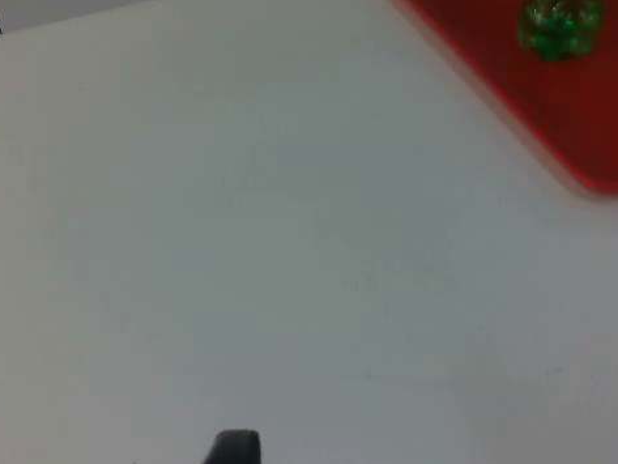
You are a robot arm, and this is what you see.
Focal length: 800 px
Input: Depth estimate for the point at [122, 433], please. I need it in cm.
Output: 44.4 cm
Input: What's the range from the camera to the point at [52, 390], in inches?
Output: 18.3 in
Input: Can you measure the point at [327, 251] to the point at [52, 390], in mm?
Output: 191 mm
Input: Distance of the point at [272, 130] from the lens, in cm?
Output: 61.1 cm
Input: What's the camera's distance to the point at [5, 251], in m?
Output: 0.544 m
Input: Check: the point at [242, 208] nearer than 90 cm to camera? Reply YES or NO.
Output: YES
